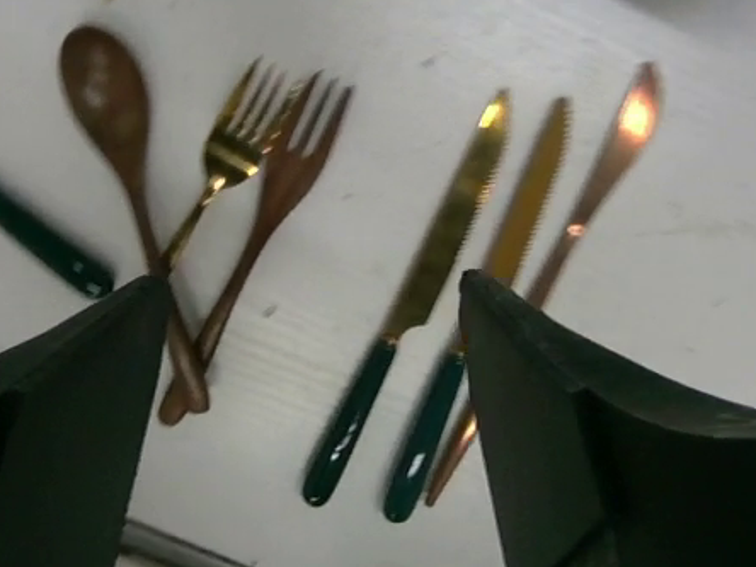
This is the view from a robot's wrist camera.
Q: If I want to set a napkin beside the brown spoon located at (113, 113) on the side facing the copper knife located at (596, 171), which side of the brown spoon located at (113, 113) is that in the image, right or left?
A: right
Q: If a vertical line swept across the image from right to left, which would it hit last: the brown spoon located at (113, 113) or the copper knife located at (596, 171)?
A: the brown spoon
